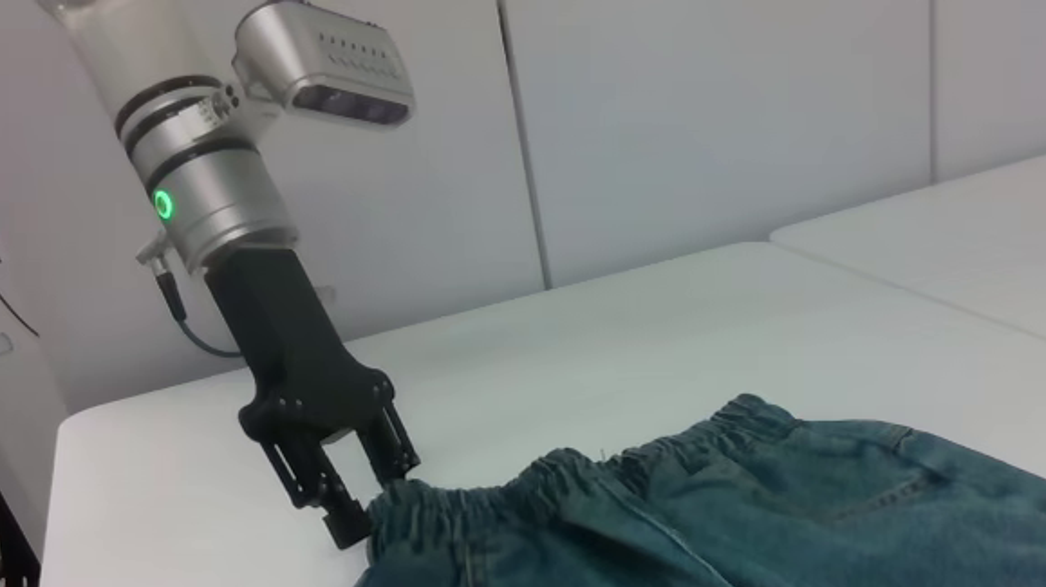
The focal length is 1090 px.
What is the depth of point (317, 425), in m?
0.509
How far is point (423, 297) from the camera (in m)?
0.924
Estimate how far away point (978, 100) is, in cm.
101.6
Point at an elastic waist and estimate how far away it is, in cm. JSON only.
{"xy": [420, 515], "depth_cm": 57.3}
